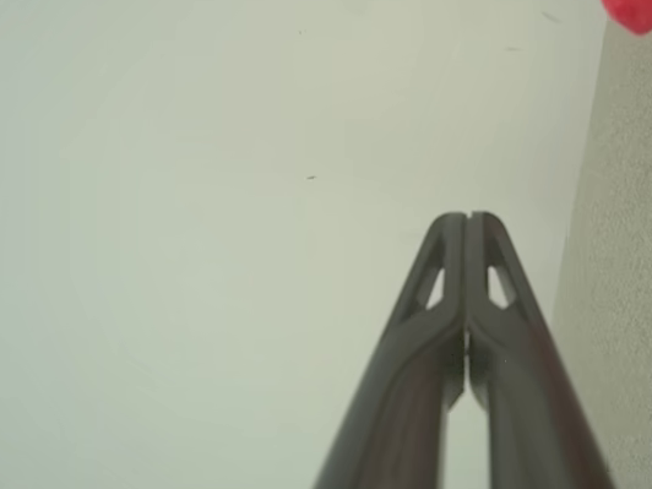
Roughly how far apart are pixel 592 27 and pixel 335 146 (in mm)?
257

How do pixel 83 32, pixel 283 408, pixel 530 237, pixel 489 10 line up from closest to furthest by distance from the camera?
pixel 489 10
pixel 83 32
pixel 530 237
pixel 283 408

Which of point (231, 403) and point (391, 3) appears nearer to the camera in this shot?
point (391, 3)

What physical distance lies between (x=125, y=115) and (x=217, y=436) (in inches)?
14.82

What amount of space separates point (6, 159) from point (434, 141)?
0.372 metres

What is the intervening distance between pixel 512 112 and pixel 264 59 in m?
0.225

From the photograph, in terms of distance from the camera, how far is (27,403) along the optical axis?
74.8cm

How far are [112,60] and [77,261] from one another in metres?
0.202

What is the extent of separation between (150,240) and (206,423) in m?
0.232

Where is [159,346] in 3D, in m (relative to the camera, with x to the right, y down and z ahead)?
(-0.161, 0.100, 0.695)

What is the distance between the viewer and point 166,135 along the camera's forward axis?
0.575 meters

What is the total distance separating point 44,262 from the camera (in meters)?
0.651

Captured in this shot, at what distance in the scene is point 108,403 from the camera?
2.422 feet

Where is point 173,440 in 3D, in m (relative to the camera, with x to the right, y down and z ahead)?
(-0.160, 0.213, 0.762)

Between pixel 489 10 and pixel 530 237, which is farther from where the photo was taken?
pixel 530 237

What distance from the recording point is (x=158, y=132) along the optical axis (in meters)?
0.575

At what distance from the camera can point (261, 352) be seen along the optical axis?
0.688 m

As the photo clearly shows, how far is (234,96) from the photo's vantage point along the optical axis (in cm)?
55.0

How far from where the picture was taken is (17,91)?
569mm

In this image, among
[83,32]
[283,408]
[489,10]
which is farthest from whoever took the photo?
[283,408]

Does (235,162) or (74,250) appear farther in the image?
(74,250)

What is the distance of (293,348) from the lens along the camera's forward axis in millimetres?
682

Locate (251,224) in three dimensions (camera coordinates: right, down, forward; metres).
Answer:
(-0.067, -0.020, 0.613)
